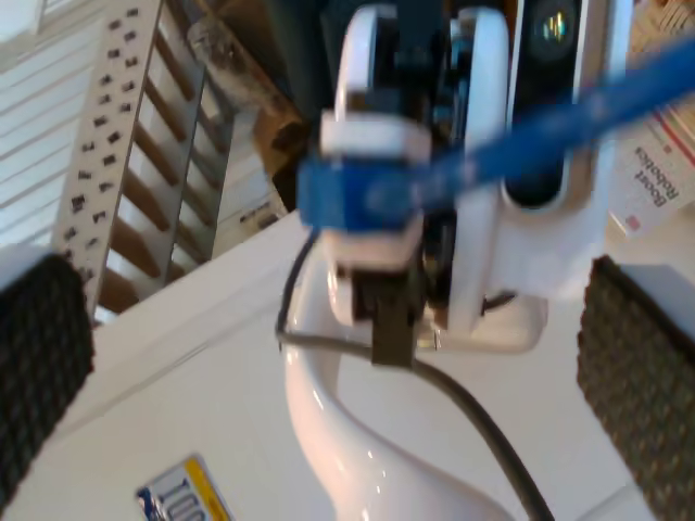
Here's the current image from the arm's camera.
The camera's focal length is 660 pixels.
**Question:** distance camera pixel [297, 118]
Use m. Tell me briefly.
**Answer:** Looks like 3.3 metres.

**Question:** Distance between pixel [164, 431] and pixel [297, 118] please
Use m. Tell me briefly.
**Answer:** Estimated: 2.2 metres.

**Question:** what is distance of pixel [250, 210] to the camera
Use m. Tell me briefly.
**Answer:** Somewhere near 4.4 metres.

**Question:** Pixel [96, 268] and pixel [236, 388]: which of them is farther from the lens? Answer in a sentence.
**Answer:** The more distant is pixel [96, 268].

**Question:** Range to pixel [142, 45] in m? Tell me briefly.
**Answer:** Close to 2.8 metres.

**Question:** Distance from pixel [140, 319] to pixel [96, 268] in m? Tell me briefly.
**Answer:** ~1.5 metres

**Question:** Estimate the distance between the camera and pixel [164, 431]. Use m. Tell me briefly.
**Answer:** 1.3 metres from the camera.

